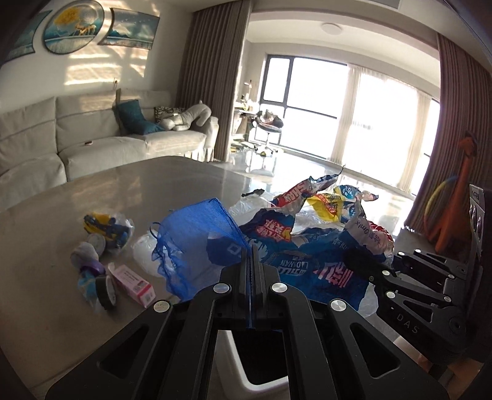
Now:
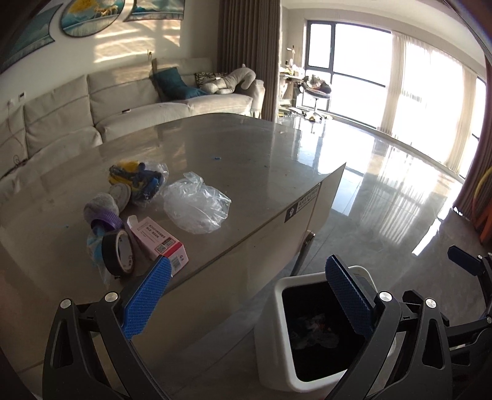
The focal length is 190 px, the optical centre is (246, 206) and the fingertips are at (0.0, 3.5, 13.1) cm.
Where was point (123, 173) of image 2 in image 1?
[97, 223]
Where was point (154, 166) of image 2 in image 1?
[123, 221]
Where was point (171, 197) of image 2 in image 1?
[139, 249]
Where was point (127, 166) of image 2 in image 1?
[100, 218]
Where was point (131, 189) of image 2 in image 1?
[106, 239]
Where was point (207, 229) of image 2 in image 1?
[167, 274]
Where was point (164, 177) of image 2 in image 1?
[131, 231]
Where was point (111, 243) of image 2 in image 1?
[103, 284]
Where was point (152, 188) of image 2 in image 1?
[123, 240]
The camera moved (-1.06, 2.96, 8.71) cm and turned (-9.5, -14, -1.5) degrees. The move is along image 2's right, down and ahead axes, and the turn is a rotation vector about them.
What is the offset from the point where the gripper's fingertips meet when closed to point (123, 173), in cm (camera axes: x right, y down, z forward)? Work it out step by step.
In image 1: (97, 223)
Lens distortion: too large to triangulate
Depth ≈ 27.0 cm
Right of the camera ≈ -21.0 cm
Down from the camera ≈ -5.7 cm
Offset = (right, down, depth) − fingertips = (-21.0, -5.7, 27.0) − (0.0, 3.5, 13.1) = (-21.0, -9.2, 13.9) cm
Would closing now pinch that exact spot? no
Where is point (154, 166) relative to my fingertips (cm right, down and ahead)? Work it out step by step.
In image 1: (123, 221)
Lens distortion: too large to triangulate
Depth ≈ 26.5 cm
Right of the camera ≈ -14.3 cm
Down from the camera ≈ -6.2 cm
Offset = (right, down, depth) − fingertips = (-14.3, -6.2, 26.5) − (0.0, 3.5, 13.1) = (-14.3, -9.7, 13.4) cm
Would closing now pinch that exact spot? no
